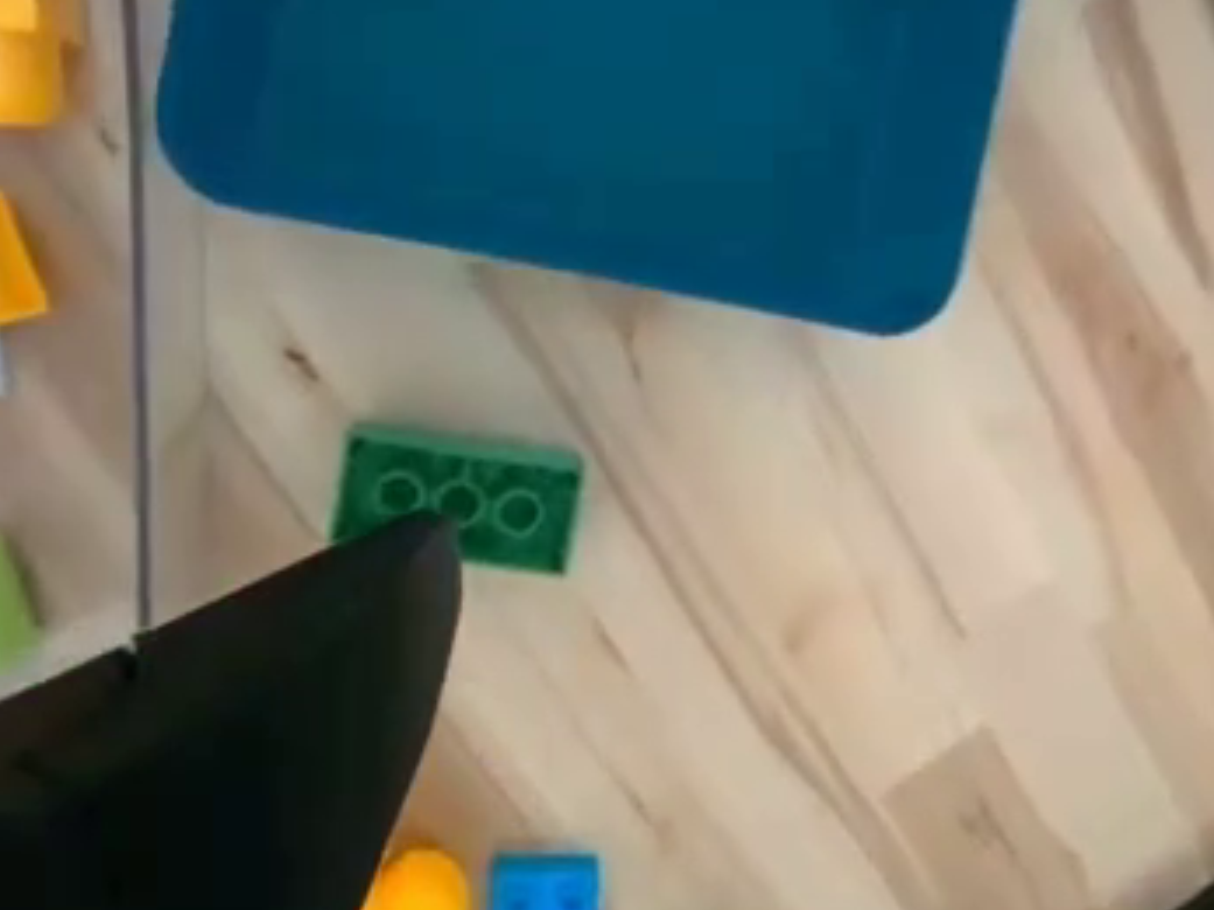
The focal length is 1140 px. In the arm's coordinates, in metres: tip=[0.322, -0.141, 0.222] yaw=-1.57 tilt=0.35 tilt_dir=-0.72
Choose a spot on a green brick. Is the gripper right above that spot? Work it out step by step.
Green brick: pixel (505, 488)
Going straight down, the gripper lands at: (627, 353)
Error right in the picture ≈ -0.035 m
Error up in the picture ≈ -0.035 m
Picture right, in the arm's axes = (cos(yaw), sin(yaw)) = (cos(-1.57), sin(-1.57)) = (0.001, -1.000)
Picture up, in the arm's axes = (-sin(yaw), cos(yaw)) = (1.000, 0.001)
Move = error right × picture right + error up × picture up = -0.035 × (0.001, -1.000) + (-0.035) × (1.000, 0.001) = (-0.035, 0.035) m
New position = tip + move = (0.322, -0.141) + (-0.035, 0.035) = (0.287, -0.106) m
Length of the move = √((-0.035)² + 0.035²) = 0.049 m
Lined up (within 0.02 m)? 0.049 ≥ 0.02, so no
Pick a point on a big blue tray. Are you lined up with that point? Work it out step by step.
Big blue tray: pixel (589, 33)
Going straight down, the gripper lands at: (627, 353)
Error right in the picture ≈ -0.010 m
Error up in the picture ≈ 0.092 m
Picture right, in the arm's axes = (cos(yaw), sin(yaw)) = (cos(-1.57), sin(-1.57)) = (0.001, -1.000)
Picture up, in the arm's axes = (-sin(yaw), cos(yaw)) = (1.000, 0.001)
Move = error right × picture right + error up × picture up = -0.010 × (0.001, -1.000) + 0.092 × (1.000, 0.001) = (0.092, 0.010) m
New position = tip + move = (0.322, -0.141) + (0.092, 0.010) = (0.414, -0.131) m
Length of the move = √(0.092² + 0.010²) = 0.093 m
Lined up (within 0.02 m)? 0.093 ≥ 0.02, so no
